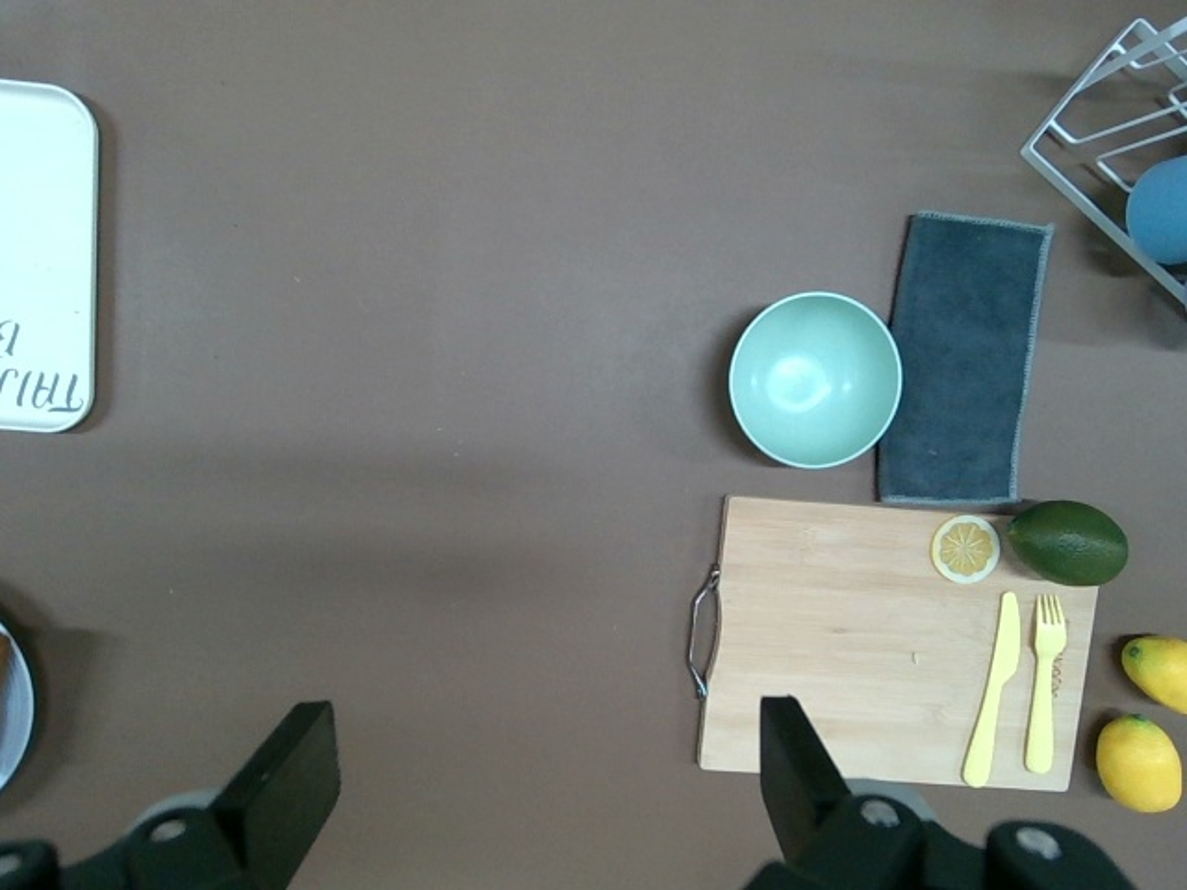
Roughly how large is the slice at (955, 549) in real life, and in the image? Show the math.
True size ≈ 5.9 cm
Edges: (931, 549), (1000, 549)
Size in the image = 1000 − 931 = 69 px
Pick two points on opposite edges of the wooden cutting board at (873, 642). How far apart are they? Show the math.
True size ≈ 32.1 cm
Edges: (720, 633), (1085, 656)
Size in the image = √((1085 − 720)² + (656 − 633)²) = 366 px
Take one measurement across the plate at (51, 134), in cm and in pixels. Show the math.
True size ≈ 26.6 cm
Edges: (49, 86), (49, 431)
Size in the image = 431 − 86 = 345 px
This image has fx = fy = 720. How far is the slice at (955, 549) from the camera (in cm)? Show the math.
Distance from the camera = focal length × true size ÷ size in the image = 720 × 5.9 ÷ 69 = 61.6 cm
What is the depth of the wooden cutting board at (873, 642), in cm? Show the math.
Distance from the camera = focal length × true size ÷ size in the image = 720 × 32.1 ÷ 366 = 63.1 cm
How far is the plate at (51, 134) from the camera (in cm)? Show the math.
Distance from the camera = focal length × true size ÷ size in the image = 720 × 26.6 ÷ 345 = 55.5 cm
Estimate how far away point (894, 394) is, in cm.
54.9
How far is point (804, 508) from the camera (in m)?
0.594
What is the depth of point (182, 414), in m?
0.576
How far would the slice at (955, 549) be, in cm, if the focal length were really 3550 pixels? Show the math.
Distance from the camera = focal length × true size ÷ size in the image = 3550 × 5.9 ÷ 69 = 303.6 cm
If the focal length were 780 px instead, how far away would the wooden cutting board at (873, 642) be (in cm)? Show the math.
Distance from the camera = focal length × true size ÷ size in the image = 780 × 32.1 ÷ 366 = 68.4 cm
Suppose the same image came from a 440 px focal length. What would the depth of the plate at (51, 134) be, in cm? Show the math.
Distance from the camera = focal length × true size ÷ size in the image = 440 × 26.6 ÷ 345 = 33.9 cm
